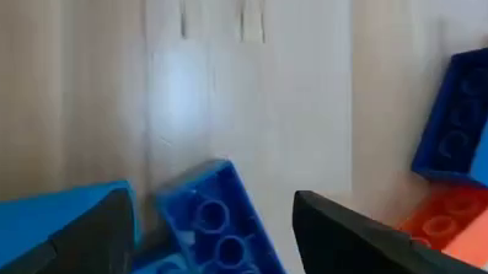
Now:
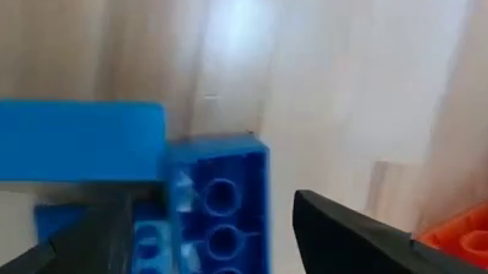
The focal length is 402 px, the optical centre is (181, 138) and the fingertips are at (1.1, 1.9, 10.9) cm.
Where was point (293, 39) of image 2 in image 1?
[222, 109]
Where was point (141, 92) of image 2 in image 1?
[106, 174]
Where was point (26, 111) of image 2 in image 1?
[10, 210]
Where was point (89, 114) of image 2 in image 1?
[66, 198]
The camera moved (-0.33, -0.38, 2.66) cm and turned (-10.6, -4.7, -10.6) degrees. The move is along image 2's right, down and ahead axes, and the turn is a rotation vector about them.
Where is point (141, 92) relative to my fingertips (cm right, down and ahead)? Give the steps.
Same point in image 1: (106, 174)
Lens distortion: small
Corrected for the turn = (106, 174) rotated by (10.6, 4.7, 10.6) degrees = (141, 89)
Shift in y = 89 - 92 = -3 px, too small to triangulate
Depth ~ 13.9 cm
Right of the camera = (x - centre x) * depth / focal length = (141 - 181) * 13.9 / 402 = -1.4 cm
Down from the camera = (y - centre y) * depth / focal length = (92 - 138) * 13.9 / 402 = -1.6 cm
From the fingertips = (right, down, depth) - fingertips = (-1.4, -1.6, 13.9) - (1.1, 1.9, 10.9) = (-2.5, -3.5, 3.0) cm
Would the fingertips close on that exact spot? no
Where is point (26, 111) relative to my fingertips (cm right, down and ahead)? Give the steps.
Same point in image 1: (10, 210)
Lens distortion: small
Corrected for the turn = (10, 210) rotated by (10.6, 4.7, 10.6) degrees = (46, 106)
Shift in x = 46 - 26 = 20 px
Pixels from centre = 46 - 181 = -135 px
Depth = (focal length * move right - pixels from centre * move ahead) / shift = (402 * (-0.33) - (-135) * 2.66) / 20 = (-132.66 - (-359.1)) / 20 = 226.44 / 20 = 11.3 cm
Right of the camera = (x - centre x) * depth / focal length = (26 - 181) * 11.3 / 402 = -4.4 cm
Down from the camera = (y - centre y) * depth / focal length = (111 - 138) * 11.3 / 402 = -0.8 cm
From the fingertips = (right, down, depth) - fingertips = (-4.4, -0.8, 11.3) - (1.1, 1.9, 10.9) = (-5.5, -2.7, 0.4) cm
Would the fingertips close on that exact spot? no
